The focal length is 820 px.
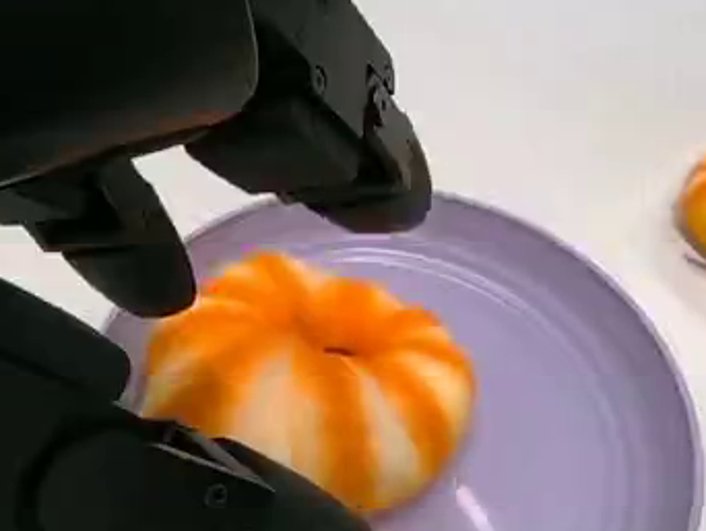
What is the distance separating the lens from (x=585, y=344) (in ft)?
1.025

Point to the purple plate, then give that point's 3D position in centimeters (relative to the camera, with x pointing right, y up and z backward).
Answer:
[591, 515], at (7.7, -8.2, -26.9)

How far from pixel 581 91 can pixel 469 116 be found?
0.204 feet

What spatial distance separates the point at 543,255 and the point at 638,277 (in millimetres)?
53

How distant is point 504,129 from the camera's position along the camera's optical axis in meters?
0.411

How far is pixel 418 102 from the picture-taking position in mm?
422

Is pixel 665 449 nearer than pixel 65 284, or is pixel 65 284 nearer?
pixel 665 449

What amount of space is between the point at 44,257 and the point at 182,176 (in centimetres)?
7.5

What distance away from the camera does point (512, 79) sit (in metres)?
0.437

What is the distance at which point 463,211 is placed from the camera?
334mm

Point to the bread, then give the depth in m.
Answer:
(318, 370), 0.245 m

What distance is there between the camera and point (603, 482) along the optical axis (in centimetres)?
27.7

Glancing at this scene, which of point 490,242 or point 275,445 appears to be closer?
point 275,445

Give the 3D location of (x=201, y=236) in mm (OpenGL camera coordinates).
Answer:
(-60, 11, -320)

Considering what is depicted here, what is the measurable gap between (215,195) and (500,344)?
0.477 feet

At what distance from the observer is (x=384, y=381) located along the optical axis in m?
0.252

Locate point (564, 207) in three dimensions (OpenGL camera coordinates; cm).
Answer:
(9.3, 2.5, -37.7)

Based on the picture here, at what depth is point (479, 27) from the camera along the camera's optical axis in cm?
46.8

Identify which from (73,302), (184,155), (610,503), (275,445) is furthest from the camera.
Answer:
(184,155)
